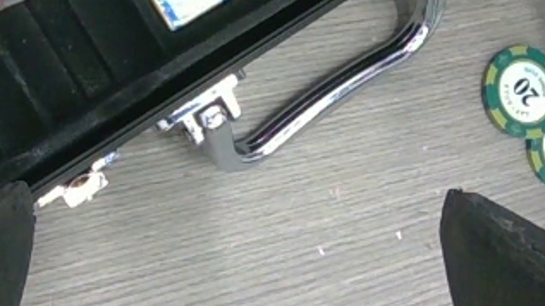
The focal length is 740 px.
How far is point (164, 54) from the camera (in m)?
0.239
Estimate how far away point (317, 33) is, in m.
0.288
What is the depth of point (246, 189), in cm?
27.4
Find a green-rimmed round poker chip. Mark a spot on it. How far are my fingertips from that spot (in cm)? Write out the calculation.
Where the fingertips would meet: pixel (231, 204), depth ~ 14.9 cm
Green-rimmed round poker chip: pixel (523, 90), depth ~ 31.8 cm
Forward = object depth - fingertip depth = 31.8 - 14.9 = 16.9 cm
Right of the fingertips ~ 12.2 cm
Down from the fingertips ~ -2.8 cm
Distance = sqrt(forward**2 + right**2 + down**2) = sqrt(16.9**2 + 12.2**2 + (-2.8)**2) = 21.0 cm
